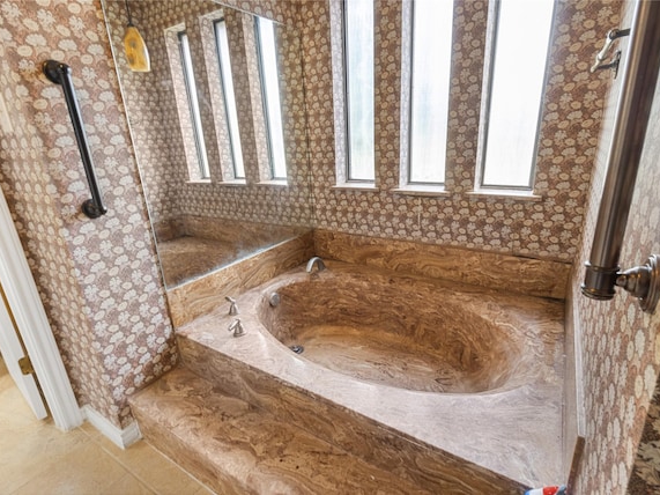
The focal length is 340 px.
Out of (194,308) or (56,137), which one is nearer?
(56,137)

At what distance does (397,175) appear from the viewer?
217cm

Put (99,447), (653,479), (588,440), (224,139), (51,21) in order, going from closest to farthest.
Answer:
(653,479) < (588,440) < (51,21) < (99,447) < (224,139)

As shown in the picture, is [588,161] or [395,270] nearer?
[588,161]

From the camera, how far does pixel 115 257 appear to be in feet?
4.87

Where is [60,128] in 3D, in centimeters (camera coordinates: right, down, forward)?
(-100, -44, 127)

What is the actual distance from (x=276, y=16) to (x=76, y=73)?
1.38 metres

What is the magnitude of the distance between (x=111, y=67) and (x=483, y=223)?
6.38 ft

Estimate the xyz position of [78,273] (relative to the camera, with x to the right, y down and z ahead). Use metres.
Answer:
(-1.02, 0.11, 1.38)

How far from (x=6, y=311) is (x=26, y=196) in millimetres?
737

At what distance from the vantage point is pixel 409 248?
2229 millimetres

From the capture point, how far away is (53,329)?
5.57ft

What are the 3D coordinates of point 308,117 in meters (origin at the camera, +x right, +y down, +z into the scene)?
(-0.15, -0.93, 2.42)

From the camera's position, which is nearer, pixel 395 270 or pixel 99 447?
pixel 99 447

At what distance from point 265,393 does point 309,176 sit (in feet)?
5.23

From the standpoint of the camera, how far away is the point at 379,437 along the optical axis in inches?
45.4

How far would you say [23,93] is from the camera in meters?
1.19

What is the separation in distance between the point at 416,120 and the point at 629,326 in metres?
1.81

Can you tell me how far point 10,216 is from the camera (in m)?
1.50

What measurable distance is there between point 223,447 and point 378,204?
162cm

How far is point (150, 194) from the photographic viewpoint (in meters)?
1.64

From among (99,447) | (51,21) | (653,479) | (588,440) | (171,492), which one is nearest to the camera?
(653,479)

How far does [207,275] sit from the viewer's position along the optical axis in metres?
1.95
